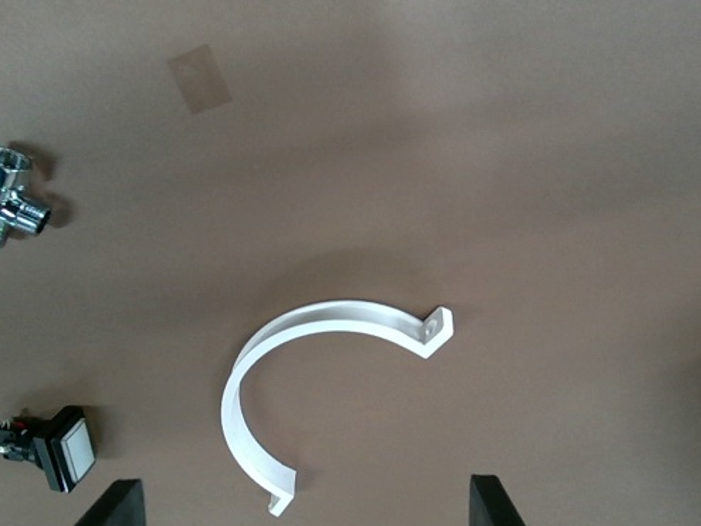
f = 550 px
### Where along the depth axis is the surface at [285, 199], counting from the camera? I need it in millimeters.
313 millimeters

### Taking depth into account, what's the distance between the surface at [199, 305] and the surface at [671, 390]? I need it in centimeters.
31.7 centimeters

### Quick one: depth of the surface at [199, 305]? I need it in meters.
0.342 meters

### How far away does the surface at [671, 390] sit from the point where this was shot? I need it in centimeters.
36.6 centimeters

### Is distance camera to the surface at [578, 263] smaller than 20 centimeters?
nope

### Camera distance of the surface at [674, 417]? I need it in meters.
0.376 meters

